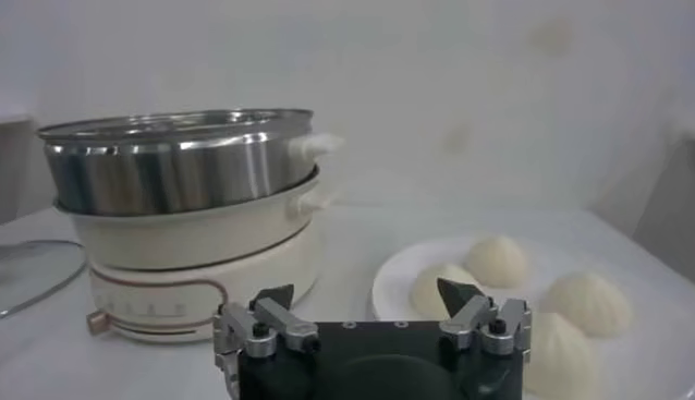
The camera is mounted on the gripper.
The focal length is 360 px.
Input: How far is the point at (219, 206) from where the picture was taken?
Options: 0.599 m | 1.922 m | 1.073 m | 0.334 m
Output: 0.334 m
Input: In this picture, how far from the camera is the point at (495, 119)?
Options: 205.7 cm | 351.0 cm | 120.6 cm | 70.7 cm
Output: 70.7 cm
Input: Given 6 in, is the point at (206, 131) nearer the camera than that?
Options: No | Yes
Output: No
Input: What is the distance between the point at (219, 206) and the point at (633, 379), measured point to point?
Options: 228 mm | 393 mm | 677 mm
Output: 393 mm
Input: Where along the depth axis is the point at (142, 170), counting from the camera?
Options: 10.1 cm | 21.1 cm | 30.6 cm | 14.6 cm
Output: 30.6 cm
